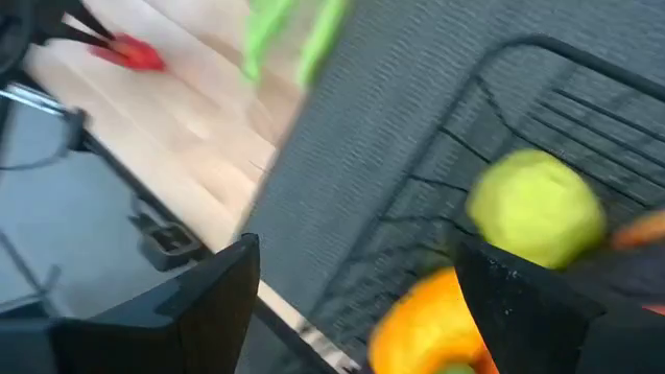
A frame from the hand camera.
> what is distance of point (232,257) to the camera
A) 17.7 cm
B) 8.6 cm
B
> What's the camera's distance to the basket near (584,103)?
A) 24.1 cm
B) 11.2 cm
A
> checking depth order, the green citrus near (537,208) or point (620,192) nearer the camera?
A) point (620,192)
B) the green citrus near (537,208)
B
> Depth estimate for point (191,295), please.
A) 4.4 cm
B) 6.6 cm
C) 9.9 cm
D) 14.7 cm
B
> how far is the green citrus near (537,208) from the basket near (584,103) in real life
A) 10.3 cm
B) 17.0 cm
A
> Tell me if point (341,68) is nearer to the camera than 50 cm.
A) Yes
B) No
A
